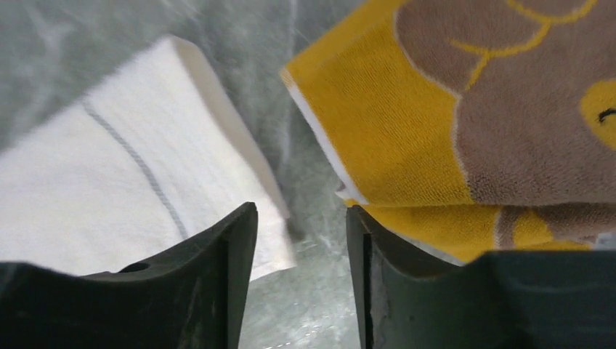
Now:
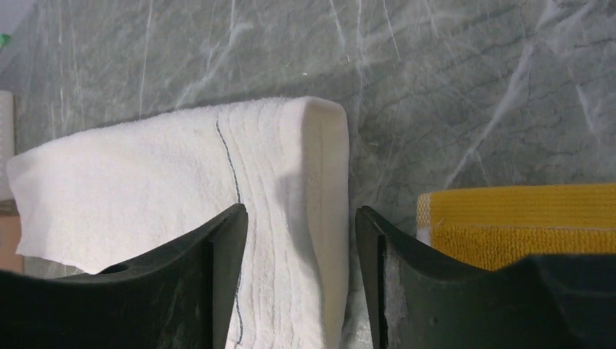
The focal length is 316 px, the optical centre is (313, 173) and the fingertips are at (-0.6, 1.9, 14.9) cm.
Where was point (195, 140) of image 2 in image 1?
[66, 145]
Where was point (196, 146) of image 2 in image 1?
[70, 151]
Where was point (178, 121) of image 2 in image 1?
[33, 140]
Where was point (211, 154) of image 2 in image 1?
[94, 147]
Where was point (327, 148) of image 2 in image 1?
[205, 82]
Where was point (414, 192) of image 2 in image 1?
[274, 75]
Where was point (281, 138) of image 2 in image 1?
[171, 86]
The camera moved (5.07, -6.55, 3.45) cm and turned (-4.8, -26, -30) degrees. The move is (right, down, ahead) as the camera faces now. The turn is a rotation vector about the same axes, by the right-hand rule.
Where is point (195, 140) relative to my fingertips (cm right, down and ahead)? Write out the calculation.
Same point in image 1: (66, 145)
Lens distortion: small
Without the rotation = (66, 145) rotated by (4.8, 26, 30) degrees = (281, 59)
Shift in x = 281 - 195 = 86 px
Pixels from centre = 281 - 313 = -32 px
Depth = (focal length * move right - pixels from centre * move ahead) / shift = (316 * 5.07 - (-32) * 3.45) / 86 = (1602.12 - (-110.4)) / 86 = 1712.52 / 86 = 19.9 cm
Right of the camera = (x - centre x) * depth / focal length = (195 - 313) * 19.9 / 316 = -7.4 cm
Down from the camera = (y - centre y) * depth / focal length = (140 - 173) * 19.9 / 316 = -2.1 cm
From the fingertips = (right, down, depth) - fingertips = (-7.4, -2.1, 19.9) - (-0.6, 1.9, 14.9) = (-6.8, -4.0, 5.0) cm
Between the fingers? no
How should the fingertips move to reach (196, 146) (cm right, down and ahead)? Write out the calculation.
Same point in image 1: (70, 151)
Lens distortion: small
Without the rotation = (70, 151) rotated by (4.8, 26, 30) degrees = (281, 65)
Shift in x = 281 - 196 = 85 px
Pixels from centre = 281 - 313 = -32 px
Depth = (focal length * move right - pixels from centre * move ahead) / shift = (316 * 5.07 - (-32) * 3.45) / 85 = (1602.12 - (-110.4)) / 85 = 1712.52 / 85 = 20.1 cm
Right of the camera = (x - centre x) * depth / focal length = (196 - 313) * 20.1 / 316 = -7.4 cm
Down from the camera = (y - centre y) * depth / focal length = (146 - 173) * 20.1 / 316 = -1.7 cm
From the fingertips = (right, down, depth) - fingertips = (-7.4, -1.7, 20.1) - (-0.6, 1.9, 14.9) = (-6.8, -3.6, 5.2) cm
Between the fingers? no
